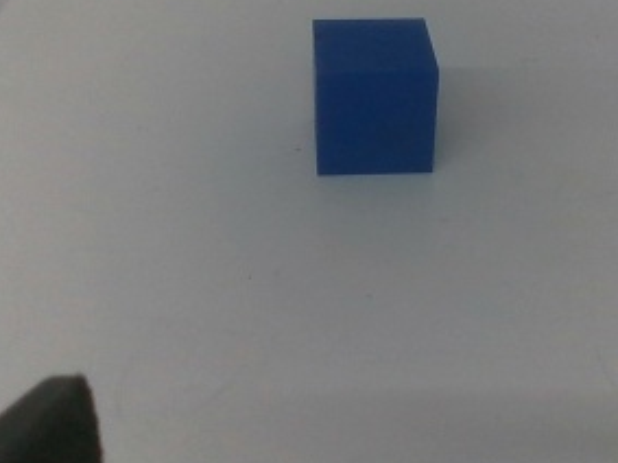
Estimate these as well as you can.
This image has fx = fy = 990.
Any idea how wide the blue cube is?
It's about 50 mm across.

